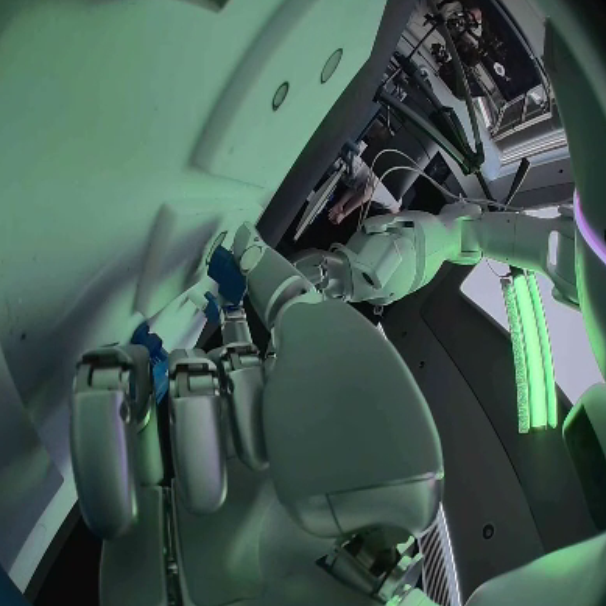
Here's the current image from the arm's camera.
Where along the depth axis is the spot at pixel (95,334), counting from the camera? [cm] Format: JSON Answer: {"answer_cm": 6.2}
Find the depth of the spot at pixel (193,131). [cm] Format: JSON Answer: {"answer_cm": 6.4}
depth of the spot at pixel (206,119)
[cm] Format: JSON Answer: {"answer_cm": 6.6}
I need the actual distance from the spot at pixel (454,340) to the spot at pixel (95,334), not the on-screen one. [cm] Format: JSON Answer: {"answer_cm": 239.1}
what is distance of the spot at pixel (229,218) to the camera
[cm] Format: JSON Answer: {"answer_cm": 12.9}
